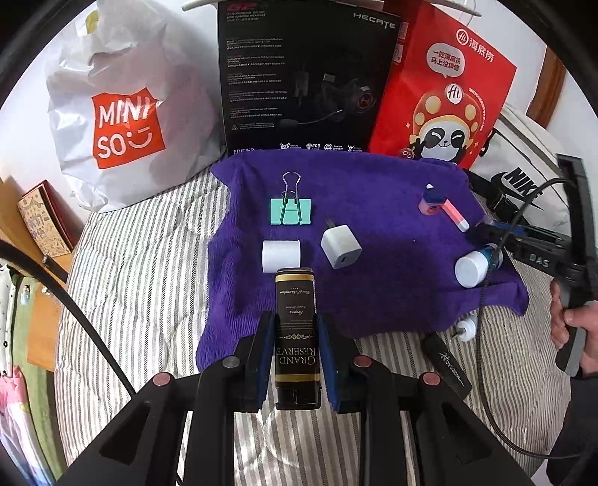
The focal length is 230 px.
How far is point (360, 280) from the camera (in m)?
0.21
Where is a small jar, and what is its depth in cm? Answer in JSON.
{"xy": [431, 202], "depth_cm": 24.1}
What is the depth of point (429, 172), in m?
0.28
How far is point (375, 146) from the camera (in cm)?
29.7
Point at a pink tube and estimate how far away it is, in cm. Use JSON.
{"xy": [456, 216], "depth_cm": 25.6}
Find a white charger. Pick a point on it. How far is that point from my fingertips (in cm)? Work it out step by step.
Where the fingertips would meet: pixel (294, 319), depth ≈ 13.1 cm
White charger: pixel (340, 247), depth ≈ 19.4 cm
Forward = object depth - fingertip depth = 19.4 - 13.1 = 6.3 cm
Right of the fingertips ≈ 3.9 cm
Down from the fingertips ≈ -4.5 cm
Distance = √(forward² + right² + down²) = √(6.3² + 3.9² + (-4.5)²) = 8.7 cm
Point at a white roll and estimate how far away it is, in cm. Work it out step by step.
Pixel: (281, 256)
Edges: (262, 257), (300, 257)
Apparent size = 300 - 262 = 38 px
Physical size ≈ 3.1 cm
Depth = focal length × physical size / apparent size = 230 × 3.1 / 38 = 18.8 cm
